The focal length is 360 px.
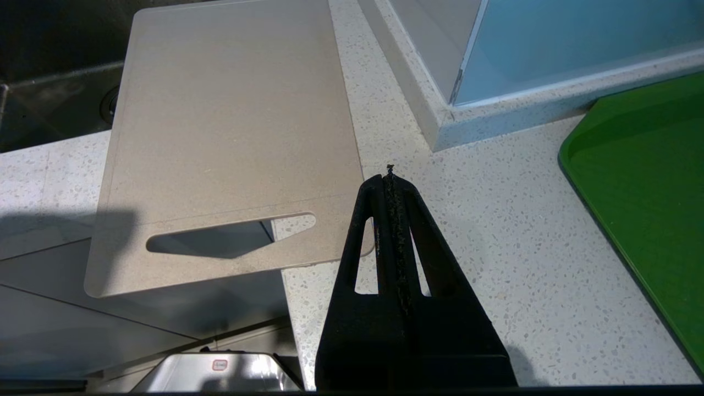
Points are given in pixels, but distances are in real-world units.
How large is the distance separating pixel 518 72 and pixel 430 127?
90 mm

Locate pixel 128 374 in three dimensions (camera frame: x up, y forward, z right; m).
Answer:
(-0.471, 0.947, -0.610)

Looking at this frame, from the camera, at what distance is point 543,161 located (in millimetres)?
360

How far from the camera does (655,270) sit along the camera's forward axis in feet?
0.995

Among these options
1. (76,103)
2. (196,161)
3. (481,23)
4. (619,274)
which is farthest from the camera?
(76,103)

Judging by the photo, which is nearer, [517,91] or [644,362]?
[644,362]

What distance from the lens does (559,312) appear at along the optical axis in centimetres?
28.9

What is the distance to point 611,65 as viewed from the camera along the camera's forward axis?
0.348m

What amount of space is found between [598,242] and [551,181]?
0.069 metres

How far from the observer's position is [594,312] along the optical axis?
0.289 metres

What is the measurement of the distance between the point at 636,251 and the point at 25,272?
0.600m

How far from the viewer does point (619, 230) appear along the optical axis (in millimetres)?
322

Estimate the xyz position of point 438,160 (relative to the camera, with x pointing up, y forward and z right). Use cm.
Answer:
(4.0, 36.0, 8.6)

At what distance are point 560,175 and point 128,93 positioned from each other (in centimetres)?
48.4

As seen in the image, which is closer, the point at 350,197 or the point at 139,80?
the point at 350,197

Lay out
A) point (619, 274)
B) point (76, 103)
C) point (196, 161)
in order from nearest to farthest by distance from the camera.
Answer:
1. point (619, 274)
2. point (196, 161)
3. point (76, 103)

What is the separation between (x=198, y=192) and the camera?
1.134ft

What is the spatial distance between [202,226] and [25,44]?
62.2cm

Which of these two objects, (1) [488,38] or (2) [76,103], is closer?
(1) [488,38]

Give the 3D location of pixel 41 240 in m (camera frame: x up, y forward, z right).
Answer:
(-0.038, 0.335, -0.299)

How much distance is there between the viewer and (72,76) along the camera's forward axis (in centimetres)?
68.5

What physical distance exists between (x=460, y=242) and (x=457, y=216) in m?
0.026

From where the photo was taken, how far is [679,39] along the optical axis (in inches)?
13.52
